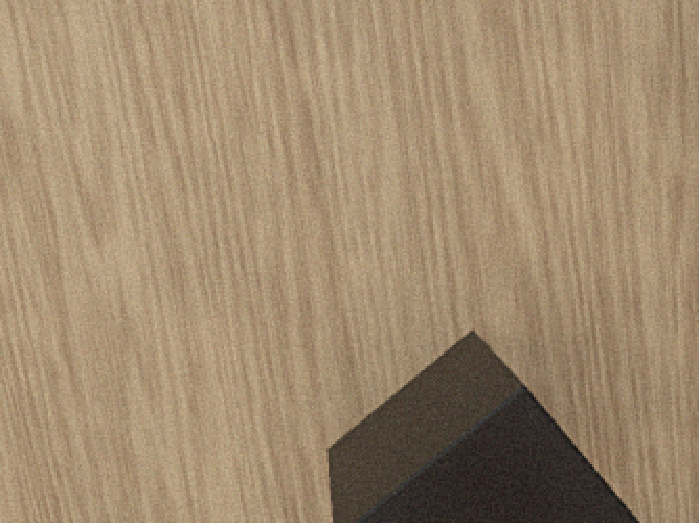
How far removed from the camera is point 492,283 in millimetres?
294

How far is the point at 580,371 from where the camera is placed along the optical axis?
0.30m

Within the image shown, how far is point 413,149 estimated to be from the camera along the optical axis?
0.29 m

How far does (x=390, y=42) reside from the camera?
284 mm

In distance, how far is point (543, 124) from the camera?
289mm

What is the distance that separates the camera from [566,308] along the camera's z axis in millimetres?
296

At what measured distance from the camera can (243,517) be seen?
300mm

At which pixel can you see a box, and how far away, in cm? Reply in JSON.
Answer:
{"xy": [474, 507], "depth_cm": 22.7}

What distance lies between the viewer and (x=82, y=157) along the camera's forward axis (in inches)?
11.17
